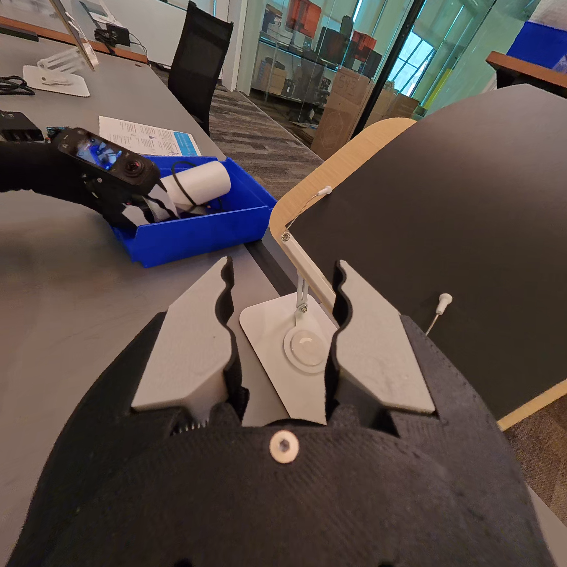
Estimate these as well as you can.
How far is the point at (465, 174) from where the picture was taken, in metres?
0.268 m
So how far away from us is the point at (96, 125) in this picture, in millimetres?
726 mm
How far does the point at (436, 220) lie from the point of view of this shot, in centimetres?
25.9 cm
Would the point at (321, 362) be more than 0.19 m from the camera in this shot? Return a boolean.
True
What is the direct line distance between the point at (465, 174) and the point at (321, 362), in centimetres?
31.5 cm
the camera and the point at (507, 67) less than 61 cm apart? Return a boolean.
False
